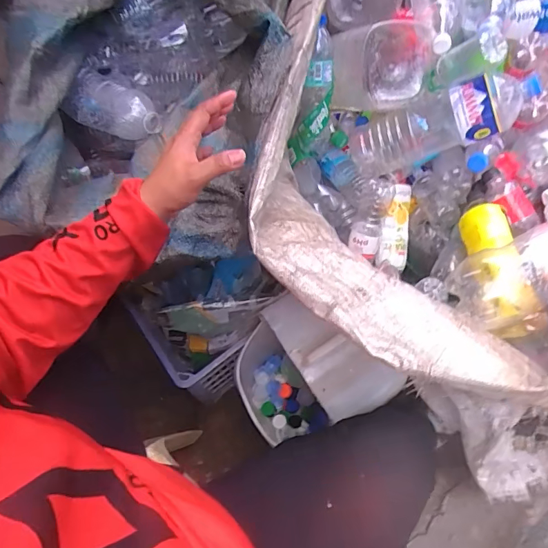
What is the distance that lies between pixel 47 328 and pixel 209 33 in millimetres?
582

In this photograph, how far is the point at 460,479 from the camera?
939 millimetres

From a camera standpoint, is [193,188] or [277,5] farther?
[277,5]

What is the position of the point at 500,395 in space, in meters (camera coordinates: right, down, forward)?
(0.217, 0.117, 0.413)

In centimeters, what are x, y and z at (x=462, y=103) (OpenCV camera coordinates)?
(30.7, -27.7, 70.2)

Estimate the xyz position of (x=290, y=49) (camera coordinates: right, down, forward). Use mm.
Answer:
(21, -285, 547)

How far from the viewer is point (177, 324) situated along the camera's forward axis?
2.197 feet

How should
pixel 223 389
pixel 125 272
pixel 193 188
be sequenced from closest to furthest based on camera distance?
pixel 193 188
pixel 125 272
pixel 223 389

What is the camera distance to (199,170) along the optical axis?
1.272 ft

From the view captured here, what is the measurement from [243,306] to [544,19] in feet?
2.27

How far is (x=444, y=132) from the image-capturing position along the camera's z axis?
0.76 meters

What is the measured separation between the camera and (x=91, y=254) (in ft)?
1.28

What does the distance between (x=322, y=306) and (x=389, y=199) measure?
0.45 m

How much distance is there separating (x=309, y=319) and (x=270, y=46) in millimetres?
408

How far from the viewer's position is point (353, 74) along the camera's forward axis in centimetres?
82.3

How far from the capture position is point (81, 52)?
0.68 metres

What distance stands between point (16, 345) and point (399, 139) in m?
0.71

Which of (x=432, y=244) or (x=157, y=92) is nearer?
(x=157, y=92)

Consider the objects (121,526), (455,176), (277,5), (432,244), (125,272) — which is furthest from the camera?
(432,244)

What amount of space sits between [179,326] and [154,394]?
0.41m

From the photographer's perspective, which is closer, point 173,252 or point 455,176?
point 173,252

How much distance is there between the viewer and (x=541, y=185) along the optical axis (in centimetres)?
75.3

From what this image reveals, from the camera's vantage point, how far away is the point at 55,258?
379 mm
